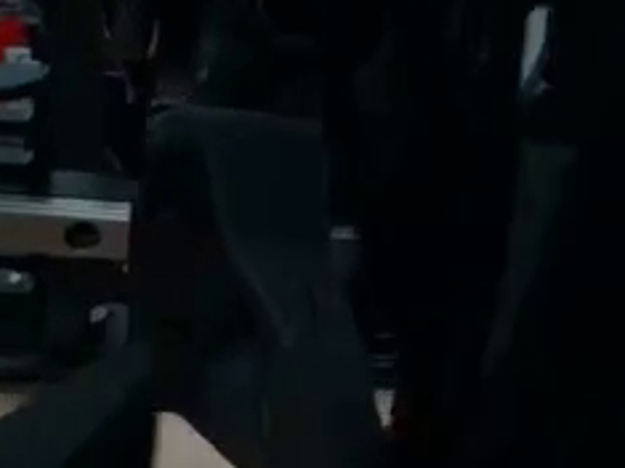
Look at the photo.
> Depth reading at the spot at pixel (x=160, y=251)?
14.7cm.
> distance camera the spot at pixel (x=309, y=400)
11.8cm.
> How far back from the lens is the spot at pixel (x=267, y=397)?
12.9cm.
